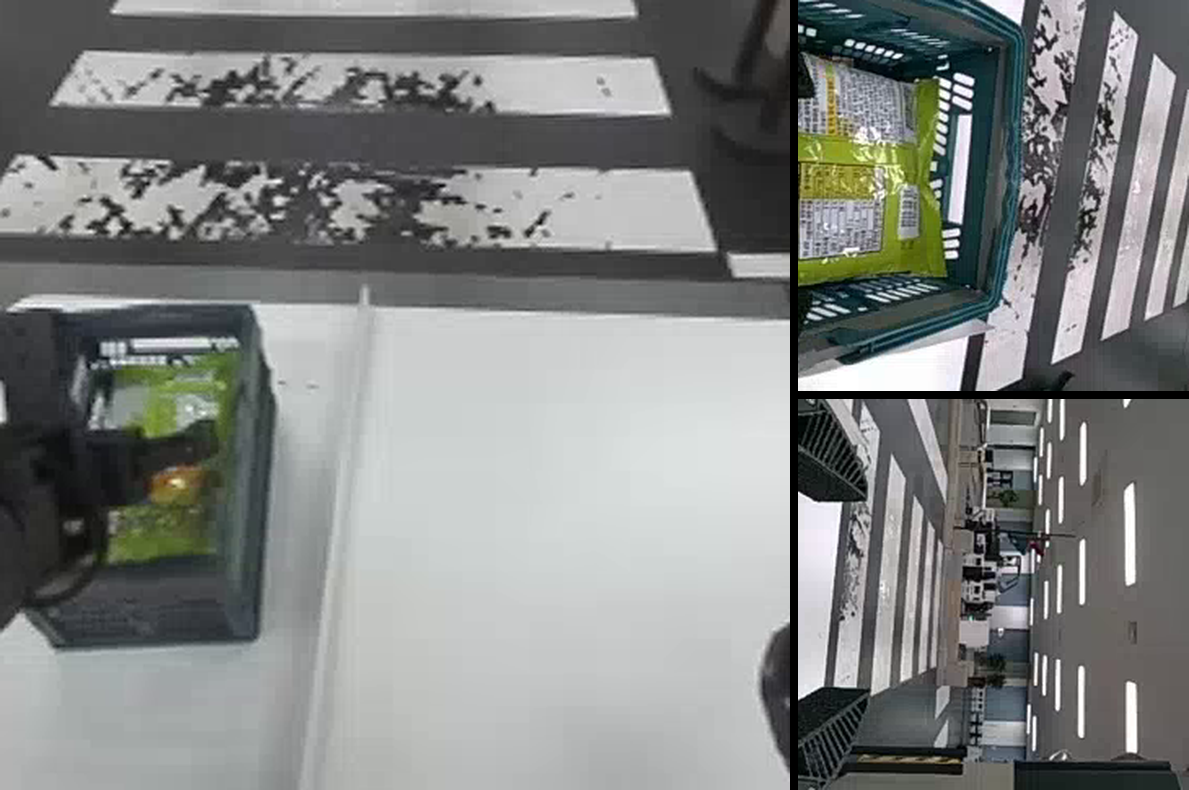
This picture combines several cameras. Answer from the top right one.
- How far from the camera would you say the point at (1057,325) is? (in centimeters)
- The camera is 234.2 cm from the point at (1057,325).
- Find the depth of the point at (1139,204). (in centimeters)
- Estimated at 305.9 cm.
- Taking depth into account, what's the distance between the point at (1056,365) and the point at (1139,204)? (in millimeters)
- roughly 1453 mm
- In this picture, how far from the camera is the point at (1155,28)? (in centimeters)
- Approximately 277.6 cm.
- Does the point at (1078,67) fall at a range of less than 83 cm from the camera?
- No.
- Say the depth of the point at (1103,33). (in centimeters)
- 221.5 cm from the camera.
